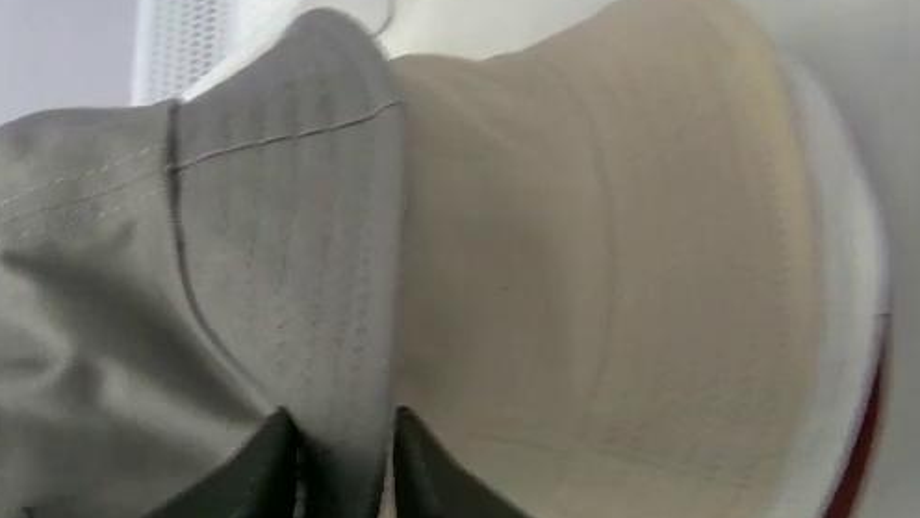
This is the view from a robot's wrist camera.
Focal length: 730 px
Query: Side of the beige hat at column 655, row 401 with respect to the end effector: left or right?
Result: right
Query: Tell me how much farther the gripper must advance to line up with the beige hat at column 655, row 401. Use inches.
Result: about 1.4 inches
